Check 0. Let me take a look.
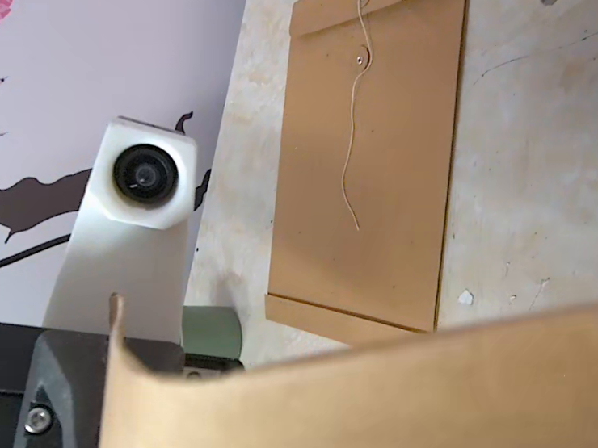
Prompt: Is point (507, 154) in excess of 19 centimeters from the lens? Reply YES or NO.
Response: YES.

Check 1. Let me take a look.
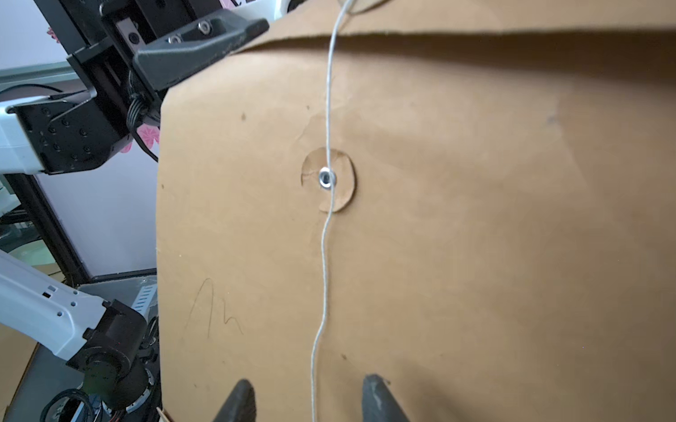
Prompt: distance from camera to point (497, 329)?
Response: 8.1 centimeters.

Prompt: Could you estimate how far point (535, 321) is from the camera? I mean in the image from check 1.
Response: 7.6 centimeters.

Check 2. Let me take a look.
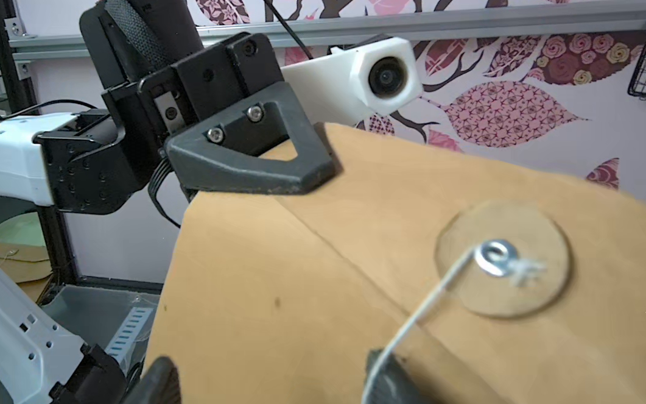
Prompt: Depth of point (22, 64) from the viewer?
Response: 59.0 centimeters.

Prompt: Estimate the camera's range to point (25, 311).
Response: 38.9 centimeters.

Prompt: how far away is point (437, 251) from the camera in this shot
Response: 10.7 centimeters.

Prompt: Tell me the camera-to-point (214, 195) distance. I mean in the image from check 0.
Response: 75.0 centimeters.

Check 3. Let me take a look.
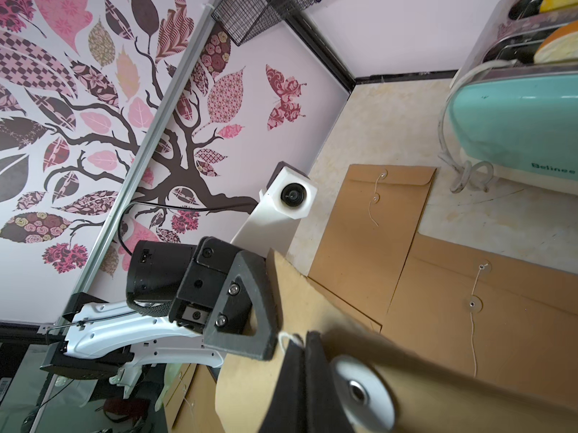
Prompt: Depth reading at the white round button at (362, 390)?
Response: 7.8 centimeters.

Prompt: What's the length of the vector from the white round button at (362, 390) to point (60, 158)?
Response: 76.7 centimeters.

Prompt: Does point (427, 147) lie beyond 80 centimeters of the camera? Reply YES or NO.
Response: NO.

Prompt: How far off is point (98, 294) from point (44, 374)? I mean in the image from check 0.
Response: 4.2 centimeters.

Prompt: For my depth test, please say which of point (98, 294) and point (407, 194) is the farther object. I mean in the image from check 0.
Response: Point (407, 194).

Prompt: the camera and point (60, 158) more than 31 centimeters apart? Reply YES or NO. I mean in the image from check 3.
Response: YES.

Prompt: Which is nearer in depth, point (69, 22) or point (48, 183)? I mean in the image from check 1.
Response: Point (69, 22).

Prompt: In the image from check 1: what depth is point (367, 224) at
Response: 10.2 centimeters.

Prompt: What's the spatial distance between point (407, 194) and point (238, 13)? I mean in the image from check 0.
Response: 45.8 centimeters.

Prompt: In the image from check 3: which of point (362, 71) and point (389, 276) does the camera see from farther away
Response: Point (362, 71).

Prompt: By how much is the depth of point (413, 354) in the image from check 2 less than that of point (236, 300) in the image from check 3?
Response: 7.8 centimeters.

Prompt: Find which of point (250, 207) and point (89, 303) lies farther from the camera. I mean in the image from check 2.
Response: Point (89, 303).

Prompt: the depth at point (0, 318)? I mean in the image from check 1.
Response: 29.2 centimeters.

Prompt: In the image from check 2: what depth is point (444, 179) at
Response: 12.3 centimeters.

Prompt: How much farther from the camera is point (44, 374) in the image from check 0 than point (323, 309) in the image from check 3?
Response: 6.3 centimeters.

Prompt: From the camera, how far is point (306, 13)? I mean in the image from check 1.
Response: 11.1 centimeters.

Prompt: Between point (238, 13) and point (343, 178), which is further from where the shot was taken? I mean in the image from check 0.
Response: Point (238, 13).

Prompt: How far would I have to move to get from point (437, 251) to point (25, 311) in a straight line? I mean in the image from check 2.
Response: 43.9 centimeters.

